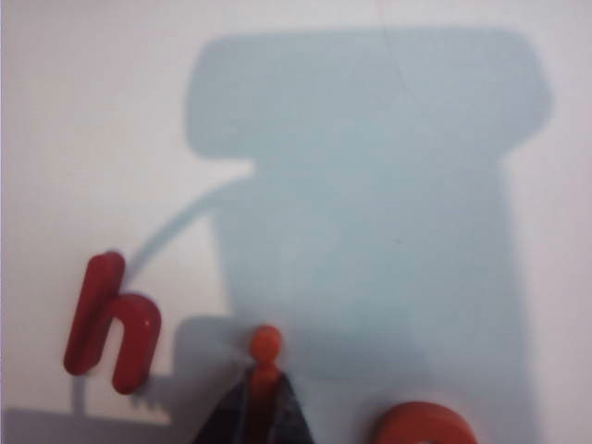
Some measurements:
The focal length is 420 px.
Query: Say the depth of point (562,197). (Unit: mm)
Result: About 88 mm
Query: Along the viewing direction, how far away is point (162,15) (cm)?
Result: About 9.8 cm
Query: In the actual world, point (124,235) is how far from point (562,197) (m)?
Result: About 0.100 m
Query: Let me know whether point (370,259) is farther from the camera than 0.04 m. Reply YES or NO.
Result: YES
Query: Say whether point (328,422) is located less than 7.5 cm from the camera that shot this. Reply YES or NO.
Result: NO
